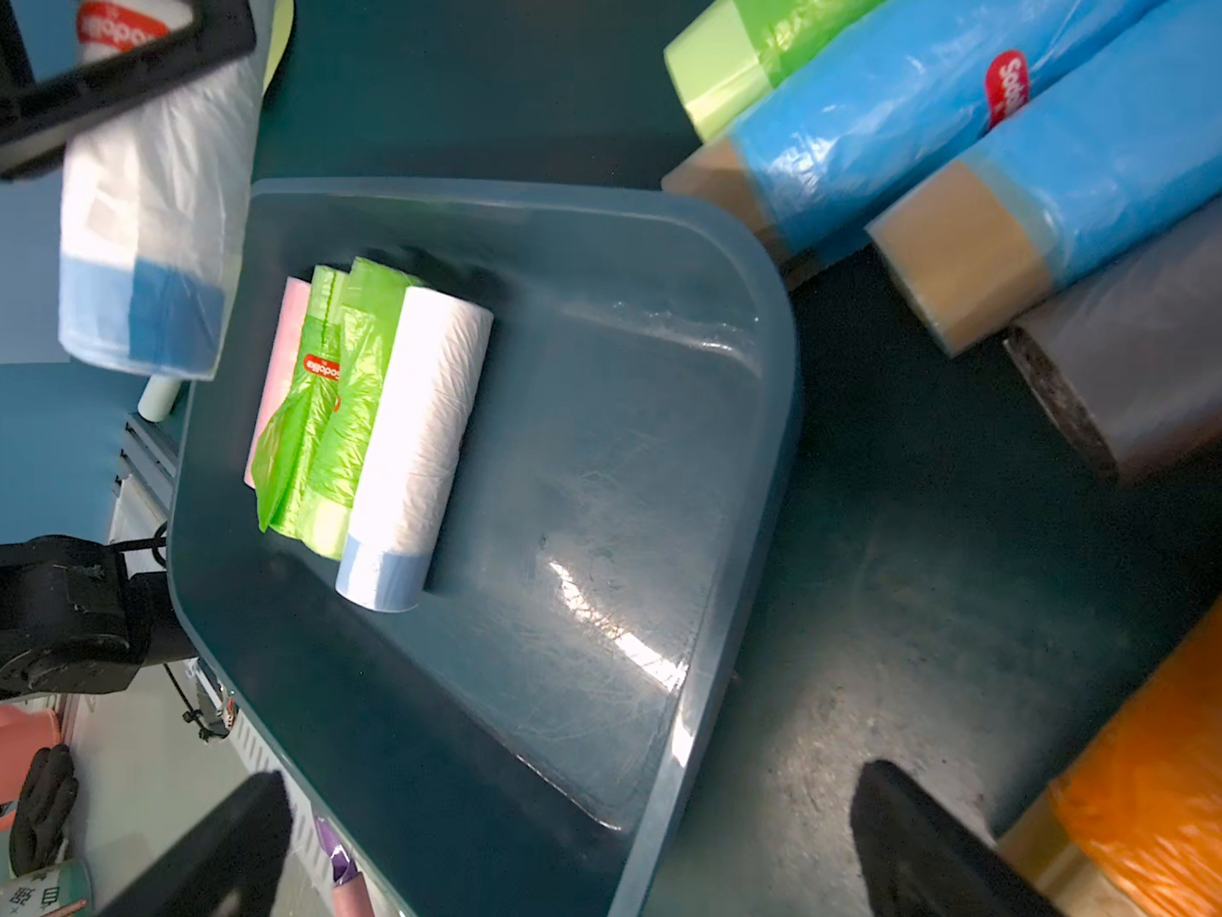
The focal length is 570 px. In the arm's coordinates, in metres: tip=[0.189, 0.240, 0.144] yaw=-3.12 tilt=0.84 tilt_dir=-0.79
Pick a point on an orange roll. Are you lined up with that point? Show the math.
Orange roll: at (1208, 798)
Where the gripper would land if lowered straight down: (796, 679)
Error right in the image ~ 0.089 m
Error up in the image ~ -0.005 m
Image right, in the arm's axes = (cos(yaw), sin(yaw)) = (cos(-3.12), sin(-3.12)) = (-1.000, -0.022)
Image up, in the arm's axes = (-sin(yaw), cos(yaw)) = (0.022, -1.000)
Move = error right * image right + error up * image up = 0.089 * (-1.000, -0.022) + (-0.005) * (0.022, -1.000) = (-0.089, 0.003) m
Goal = tip + move = (0.189, 0.240) + (-0.089, 0.003) = (0.100, 0.243) m
Length of the move = sqrt((-0.089)**2 + 0.003**2) = 0.089 m
Lined up (within 0.02 m)? 0.089 >= 0.02, so no
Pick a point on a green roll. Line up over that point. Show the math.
Green roll: at (373, 293)
Where the gripper would land if lowered straight down: (796, 679)
Error right in the image ~ -0.186 m
Error up in the image ~ 0.163 m
Image right, in the arm's axes = (cos(yaw), sin(yaw)) = (cos(-3.12), sin(-3.12)) = (-1.000, -0.022)
Image up, in the arm's axes = (-sin(yaw), cos(yaw)) = (0.022, -1.000)
Move = error right * image right + error up * image up = -0.186 * (-1.000, -0.022) + 0.163 * (0.022, -1.000) = (0.190, -0.159) m
Goal = tip + move = (0.189, 0.240) + (0.190, -0.159) = (0.379, 0.081) m
Length of the move = sqrt(0.190**2 + (-0.159)**2) = 0.248 m
Already lined up (within 0.02 m)? 0.248 >= 0.02, so no
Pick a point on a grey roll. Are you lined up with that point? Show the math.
Grey roll: at (1208, 335)
Where the gripper would land if lowered straight down: (796, 679)
Error right in the image ~ 0.096 m
Error up in the image ~ 0.085 m
Image right, in the arm's axes = (cos(yaw), sin(yaw)) = (cos(-3.12), sin(-3.12)) = (-1.000, -0.022)
Image up, in the arm's axes = (-sin(yaw), cos(yaw)) = (0.022, -1.000)
Move = error right * image right + error up * image up = 0.096 * (-1.000, -0.022) + 0.085 * (0.022, -1.000) = (-0.094, -0.087) m
Goal = tip + move = (0.189, 0.240) + (-0.094, -0.087) = (0.095, 0.153) m
Length of the move = sqrt((-0.094)**2 + (-0.087)**2) = 0.128 m
Lined up (within 0.02 m)? 0.128 >= 0.02, so no
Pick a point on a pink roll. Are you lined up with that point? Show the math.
Pink roll: at (293, 310)
Where the gripper would land if lowered straight down: (796, 679)
Error right in the image ~ -0.271 m
Error up in the image ~ 0.176 m
Image right, in the arm's axes = (cos(yaw), sin(yaw)) = (cos(-3.12), sin(-3.12)) = (-1.000, -0.022)
Image up, in the arm's axes = (-sin(yaw), cos(yaw)) = (0.022, -1.000)
Move = error right * image right + error up * image up = -0.271 * (-1.000, -0.022) + 0.176 * (0.022, -1.000) = (0.275, -0.170) m
Goal = tip + move = (0.189, 0.240) + (0.275, -0.170) = (0.464, 0.070) m
Length of the move = sqrt(0.275**2 + (-0.170)**2) = 0.323 m
Lined up (within 0.02 m)? 0.323 >= 0.02, so no
